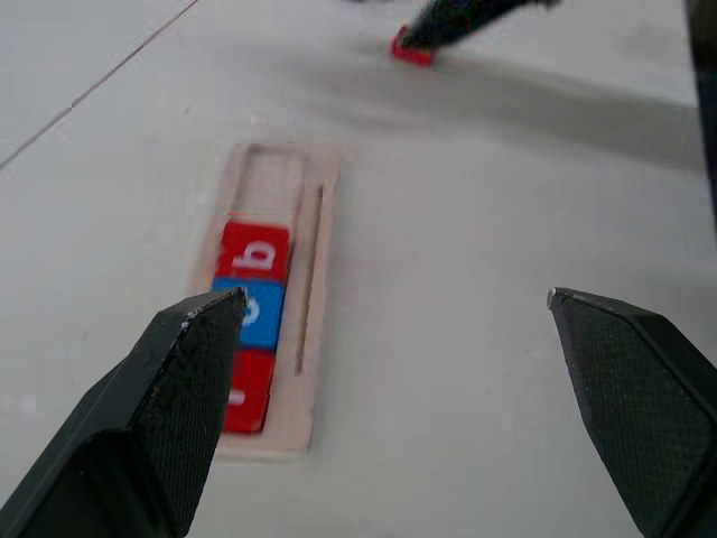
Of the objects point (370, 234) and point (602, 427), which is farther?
point (370, 234)

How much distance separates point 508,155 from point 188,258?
19.4cm

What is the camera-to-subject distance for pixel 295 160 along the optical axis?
0.821ft

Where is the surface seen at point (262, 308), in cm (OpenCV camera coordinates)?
(-4.1, 1.7, 19.3)

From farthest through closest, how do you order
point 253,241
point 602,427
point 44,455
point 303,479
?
point 253,241
point 303,479
point 602,427
point 44,455

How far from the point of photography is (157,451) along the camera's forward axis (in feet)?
0.201

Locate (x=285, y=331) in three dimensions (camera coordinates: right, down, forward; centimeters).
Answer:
(-3.2, 2.6, 19.3)

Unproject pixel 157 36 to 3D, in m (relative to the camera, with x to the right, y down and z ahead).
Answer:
(-0.138, -0.162, 0.302)

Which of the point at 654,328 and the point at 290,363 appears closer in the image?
the point at 654,328

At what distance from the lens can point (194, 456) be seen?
0.072m

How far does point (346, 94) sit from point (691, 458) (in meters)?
0.273

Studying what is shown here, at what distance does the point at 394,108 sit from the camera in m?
0.285

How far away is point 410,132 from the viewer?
0.274m

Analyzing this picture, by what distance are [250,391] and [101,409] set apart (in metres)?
0.117

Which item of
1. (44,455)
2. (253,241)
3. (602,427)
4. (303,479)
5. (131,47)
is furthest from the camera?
(131,47)

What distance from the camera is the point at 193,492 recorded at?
7.1 centimetres

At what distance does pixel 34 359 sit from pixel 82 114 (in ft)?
0.492

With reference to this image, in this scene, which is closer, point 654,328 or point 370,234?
point 654,328

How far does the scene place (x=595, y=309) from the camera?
83 mm

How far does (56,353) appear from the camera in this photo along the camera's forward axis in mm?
179

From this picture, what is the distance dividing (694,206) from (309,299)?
24.1 cm

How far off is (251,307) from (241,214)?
58 millimetres

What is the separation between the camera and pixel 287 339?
191 millimetres
